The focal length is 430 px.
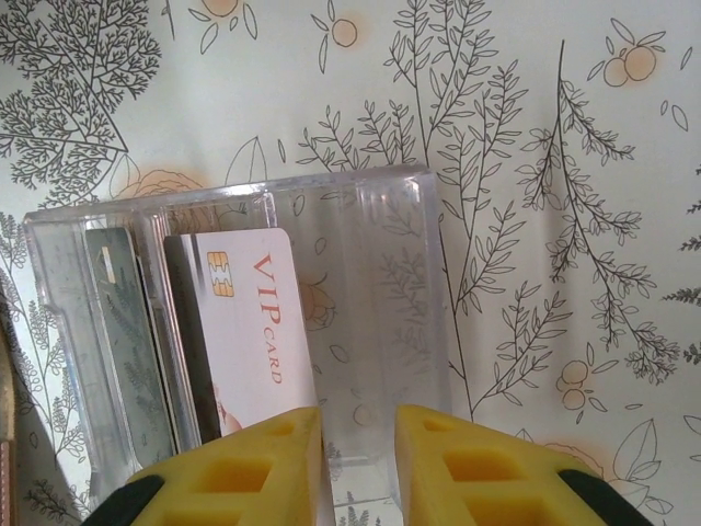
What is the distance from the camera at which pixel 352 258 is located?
149 millimetres

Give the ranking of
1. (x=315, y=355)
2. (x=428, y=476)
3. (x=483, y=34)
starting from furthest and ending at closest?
(x=315, y=355) > (x=483, y=34) > (x=428, y=476)

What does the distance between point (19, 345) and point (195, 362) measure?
0.304 feet

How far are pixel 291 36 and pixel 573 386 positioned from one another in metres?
0.155

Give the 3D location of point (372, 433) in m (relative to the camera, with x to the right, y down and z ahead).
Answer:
(0.007, 0.064, 0.160)

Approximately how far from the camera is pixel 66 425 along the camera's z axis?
0.166 m

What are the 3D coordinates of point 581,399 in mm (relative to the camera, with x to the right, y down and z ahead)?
(83, 50, 154)

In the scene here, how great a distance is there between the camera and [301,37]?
5.43 inches

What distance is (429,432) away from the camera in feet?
0.250

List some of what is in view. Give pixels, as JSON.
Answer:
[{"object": "clear tray", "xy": [372, 273]}]

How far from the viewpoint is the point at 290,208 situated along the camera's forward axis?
5.79 inches

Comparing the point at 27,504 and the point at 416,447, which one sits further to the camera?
the point at 27,504

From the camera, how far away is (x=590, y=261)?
0.146m

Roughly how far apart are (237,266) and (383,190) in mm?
61

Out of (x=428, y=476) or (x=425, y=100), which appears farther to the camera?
(x=425, y=100)

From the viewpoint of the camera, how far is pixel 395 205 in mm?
146

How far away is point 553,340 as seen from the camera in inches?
5.95

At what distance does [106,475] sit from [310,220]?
131 millimetres
